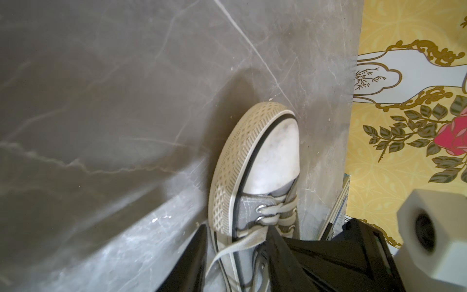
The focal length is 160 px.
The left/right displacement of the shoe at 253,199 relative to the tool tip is 0.5 inches right.
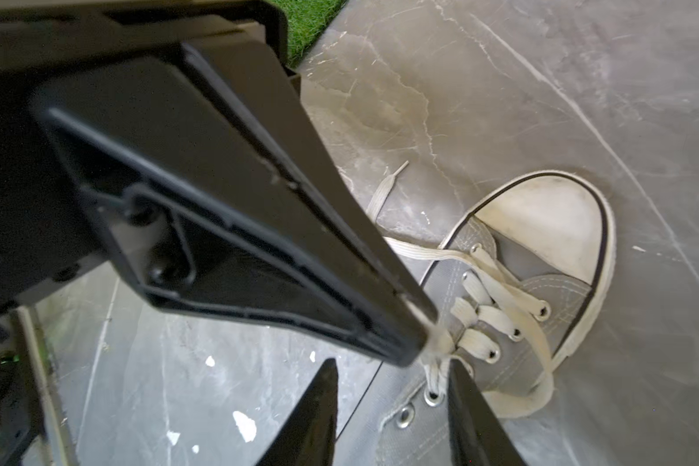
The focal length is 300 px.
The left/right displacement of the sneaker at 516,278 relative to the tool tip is 2.7 inches right.
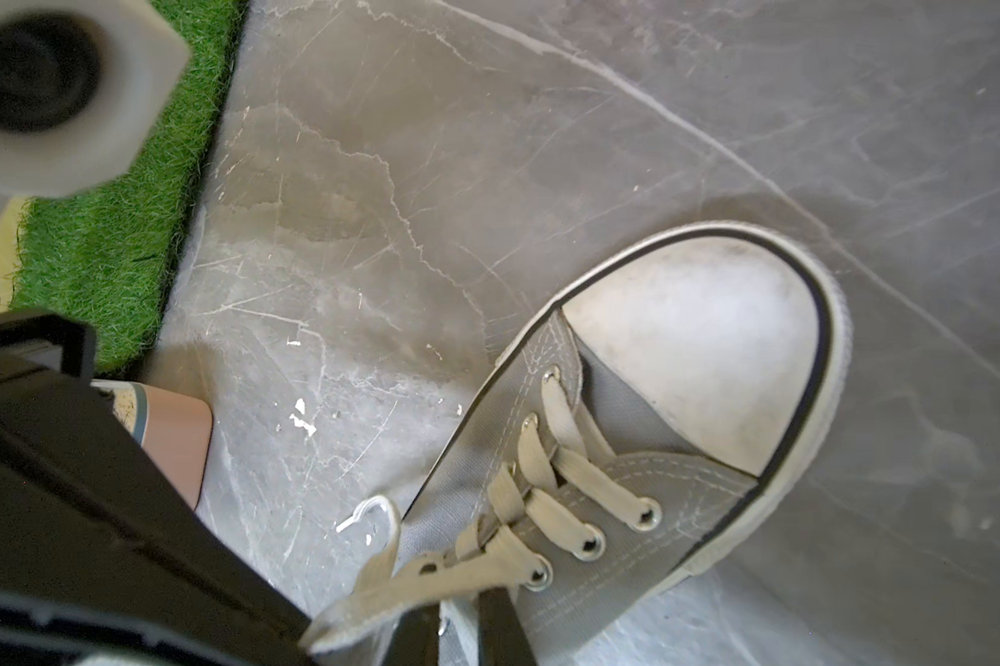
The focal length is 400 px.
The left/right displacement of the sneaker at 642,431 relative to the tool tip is 2.1 inches right.
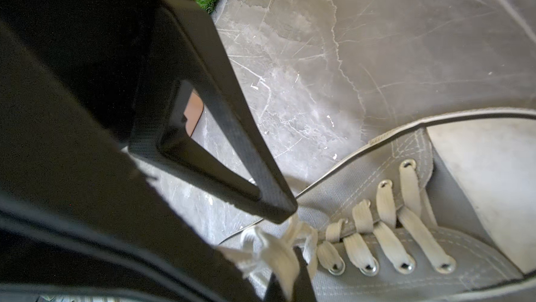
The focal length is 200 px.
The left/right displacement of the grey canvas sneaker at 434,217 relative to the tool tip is 2.9 inches right.
